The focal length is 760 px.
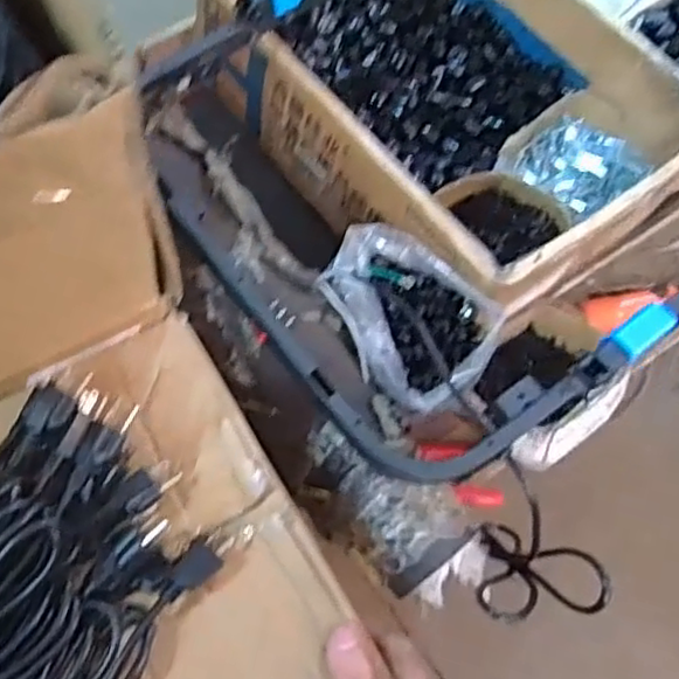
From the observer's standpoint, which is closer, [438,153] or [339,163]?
[339,163]

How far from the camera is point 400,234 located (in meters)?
0.768

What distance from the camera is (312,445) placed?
660 millimetres

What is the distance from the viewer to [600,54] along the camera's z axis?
96.3 cm

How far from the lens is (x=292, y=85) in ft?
2.730

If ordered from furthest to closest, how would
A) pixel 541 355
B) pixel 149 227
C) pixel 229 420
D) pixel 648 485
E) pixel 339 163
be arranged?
1. pixel 648 485
2. pixel 541 355
3. pixel 339 163
4. pixel 229 420
5. pixel 149 227

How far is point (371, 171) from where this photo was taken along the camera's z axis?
806 mm

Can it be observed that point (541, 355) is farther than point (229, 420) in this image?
Yes

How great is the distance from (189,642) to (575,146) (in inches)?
29.77

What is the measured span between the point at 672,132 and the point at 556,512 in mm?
1064

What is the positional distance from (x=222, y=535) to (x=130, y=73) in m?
0.348

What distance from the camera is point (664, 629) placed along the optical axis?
1.578 meters

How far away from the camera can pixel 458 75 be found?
1012 mm

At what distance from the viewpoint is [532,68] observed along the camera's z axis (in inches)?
39.57

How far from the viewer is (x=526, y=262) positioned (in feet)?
2.526

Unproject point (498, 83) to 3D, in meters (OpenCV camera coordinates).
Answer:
(0.189, -0.324, 1.010)

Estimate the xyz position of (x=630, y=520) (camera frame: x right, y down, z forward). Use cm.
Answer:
(57.8, 37.3, 170.2)

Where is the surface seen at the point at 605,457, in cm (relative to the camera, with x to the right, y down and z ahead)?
(54.8, 25.2, 175.6)

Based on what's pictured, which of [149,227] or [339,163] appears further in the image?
[339,163]

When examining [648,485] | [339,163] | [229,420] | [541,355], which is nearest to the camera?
[229,420]

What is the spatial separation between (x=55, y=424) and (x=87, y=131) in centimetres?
23.4

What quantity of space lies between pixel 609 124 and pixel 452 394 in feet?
1.534

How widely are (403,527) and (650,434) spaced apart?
1225 millimetres
